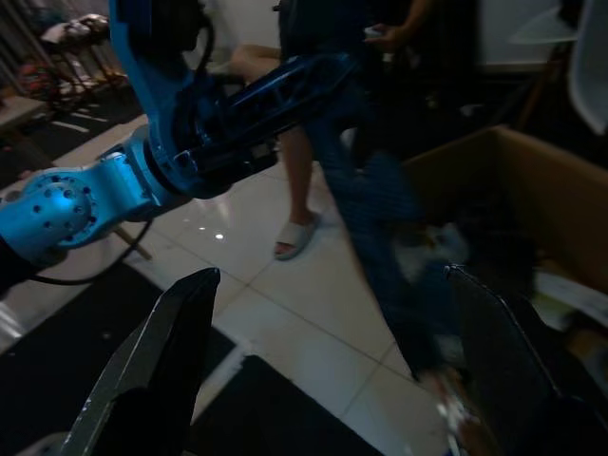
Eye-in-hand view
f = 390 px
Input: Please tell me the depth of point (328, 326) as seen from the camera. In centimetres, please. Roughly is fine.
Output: 109 cm
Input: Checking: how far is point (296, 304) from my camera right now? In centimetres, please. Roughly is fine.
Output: 118 cm
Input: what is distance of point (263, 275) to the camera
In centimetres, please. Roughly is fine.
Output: 130 cm
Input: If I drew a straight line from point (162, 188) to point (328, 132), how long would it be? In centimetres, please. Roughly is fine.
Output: 10 cm
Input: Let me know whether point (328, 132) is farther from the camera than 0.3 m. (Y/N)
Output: N
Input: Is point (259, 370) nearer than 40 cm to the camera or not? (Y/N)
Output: N
